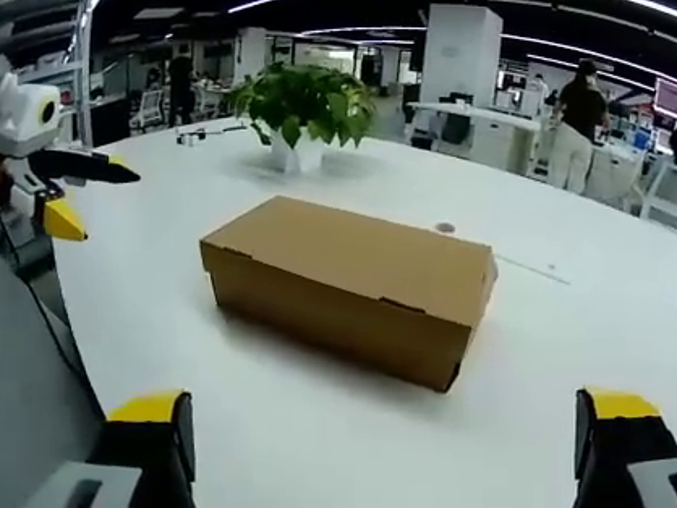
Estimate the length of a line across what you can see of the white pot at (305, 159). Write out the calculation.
True size ≈ 13.5 cm
Edges: (272, 152), (323, 152)
Size in pixels = 323 − 272 = 51 px
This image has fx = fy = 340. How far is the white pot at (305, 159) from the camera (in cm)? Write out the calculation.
Distance from the camera = focal length × true size ÷ size in pixels = 340 × 13.5 ÷ 51 = 90.0 cm
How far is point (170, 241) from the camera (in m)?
0.505
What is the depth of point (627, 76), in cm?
461.0
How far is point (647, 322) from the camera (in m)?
0.406
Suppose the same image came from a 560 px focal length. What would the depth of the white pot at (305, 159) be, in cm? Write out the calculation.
Distance from the camera = focal length × true size ÷ size in pixels = 560 × 13.5 ÷ 51 = 148.2 cm
